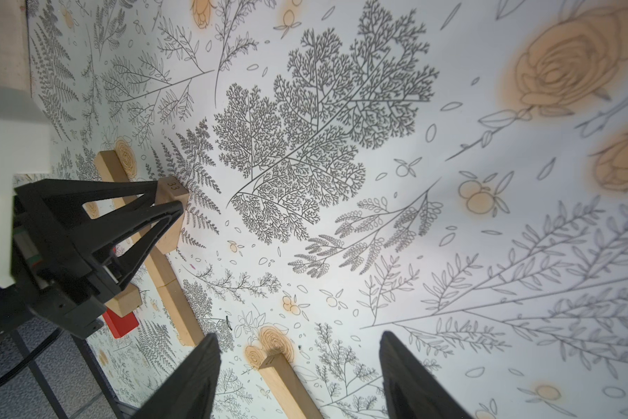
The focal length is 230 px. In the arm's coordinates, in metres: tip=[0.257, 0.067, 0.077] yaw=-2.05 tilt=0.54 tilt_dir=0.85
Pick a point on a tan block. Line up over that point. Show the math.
Tan block: pixel (275, 370)
Where the gripper would land: (352, 261)
Gap right in the image ~ -0.055 m
Gap up in the image ~ -0.112 m
Image right, in the arm's axes = (cos(yaw), sin(yaw)) = (cos(-2.05), sin(-2.05)) = (-0.461, -0.887)
Image up, in the arm's axes = (-sin(yaw), cos(yaw)) = (0.887, -0.461)
Move = gap right * image right + gap up * image up = -0.055 * (-0.461, -0.887) + (-0.112) * (0.887, -0.461) = (-0.074, 0.100) m
Target = tip + move = (0.257, 0.067) + (-0.074, 0.100) = (0.183, 0.167) m
Distance to move = sqrt((-0.074)**2 + 0.100**2) = 0.124 m
Lined up already (within 0.02 m)? 0.124 >= 0.02, so no
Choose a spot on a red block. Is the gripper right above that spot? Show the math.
Red block: pixel (122, 325)
Where the gripper would land: (352, 261)
Gap right in the image ~ -0.346 m
Gap up in the image ~ -0.202 m
Image right, in the arm's axes = (cos(yaw), sin(yaw)) = (cos(-2.05), sin(-2.05)) = (-0.461, -0.887)
Image up, in the arm's axes = (-sin(yaw), cos(yaw)) = (0.887, -0.461)
Move = gap right * image right + gap up * image up = -0.346 * (-0.461, -0.887) + (-0.202) * (0.887, -0.461) = (-0.020, 0.400) m
Target = tip + move = (0.257, 0.067) + (-0.020, 0.400) = (0.237, 0.467) m
Distance to move = sqrt((-0.020)**2 + 0.400**2) = 0.400 m
Lined up (within 0.02 m)? 0.400 >= 0.02, so no
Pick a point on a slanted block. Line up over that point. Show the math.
Slanted block: pixel (126, 301)
Where the gripper would land: (352, 261)
Gap right in the image ~ -0.307 m
Gap up in the image ~ -0.145 m
Image right, in the arm's axes = (cos(yaw), sin(yaw)) = (cos(-2.05), sin(-2.05)) = (-0.461, -0.887)
Image up, in the arm's axes = (-sin(yaw), cos(yaw)) = (0.887, -0.461)
Move = gap right * image right + gap up * image up = -0.307 * (-0.461, -0.887) + (-0.145) * (0.887, -0.461) = (0.013, 0.339) m
Target = tip + move = (0.257, 0.067) + (0.013, 0.339) = (0.270, 0.406) m
Distance to move = sqrt(0.013**2 + 0.339**2) = 0.339 m
Lined up already (within 0.02 m)? 0.339 >= 0.02, so no
